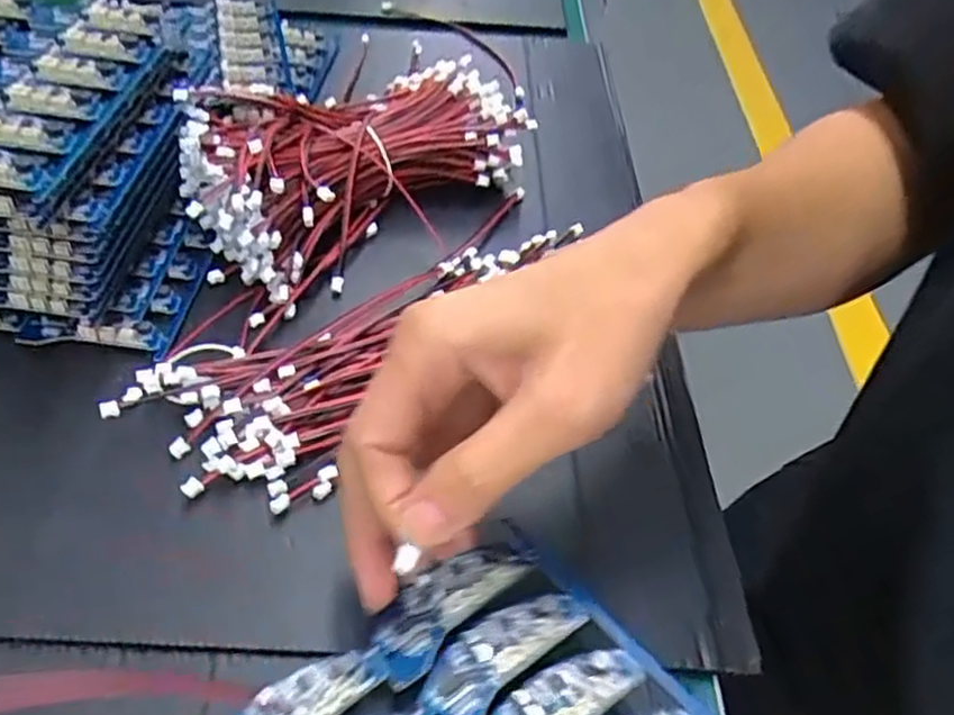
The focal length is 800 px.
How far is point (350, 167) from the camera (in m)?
0.41
